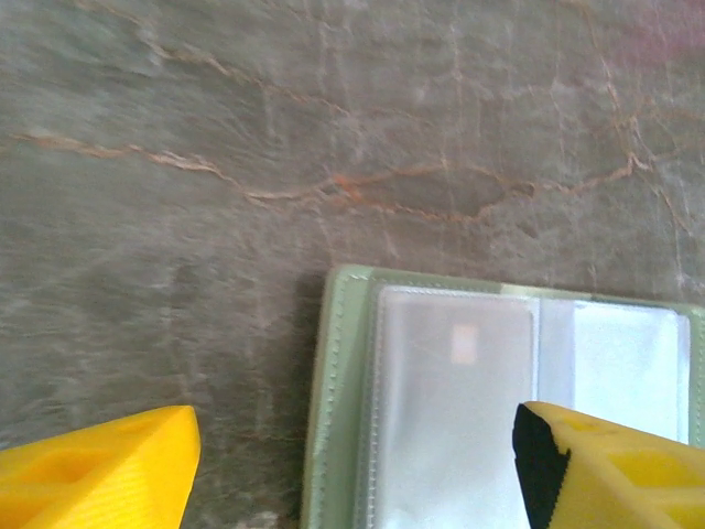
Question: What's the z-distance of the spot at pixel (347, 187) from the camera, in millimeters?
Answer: Somewhere near 122 millimeters.

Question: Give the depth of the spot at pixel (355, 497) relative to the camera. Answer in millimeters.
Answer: Estimated at 116 millimeters.

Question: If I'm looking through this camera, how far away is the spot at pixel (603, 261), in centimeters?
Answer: Estimated at 16.0 centimeters.

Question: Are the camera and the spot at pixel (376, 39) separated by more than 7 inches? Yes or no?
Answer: No.

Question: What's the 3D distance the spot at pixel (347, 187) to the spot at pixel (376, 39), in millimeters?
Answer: approx 47 millimeters

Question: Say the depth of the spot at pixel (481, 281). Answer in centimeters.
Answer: Estimated at 13.2 centimeters.

